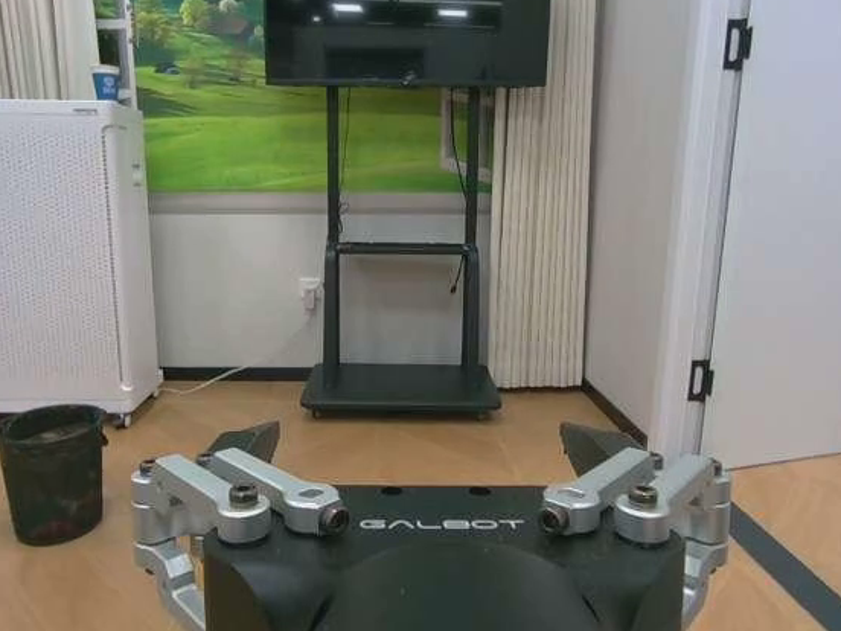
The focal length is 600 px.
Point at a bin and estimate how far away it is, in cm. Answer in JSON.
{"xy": [52, 471], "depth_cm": 130.3}
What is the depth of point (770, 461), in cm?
177.1
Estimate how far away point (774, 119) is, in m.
1.569
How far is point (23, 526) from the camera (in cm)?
133.7
